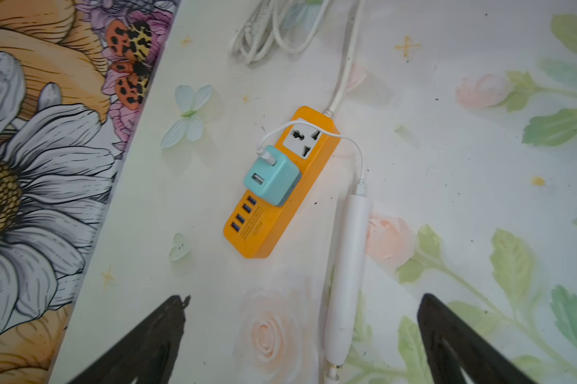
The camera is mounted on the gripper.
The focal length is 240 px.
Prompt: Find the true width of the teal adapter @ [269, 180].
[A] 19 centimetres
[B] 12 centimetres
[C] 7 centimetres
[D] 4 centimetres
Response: [D] 4 centimetres

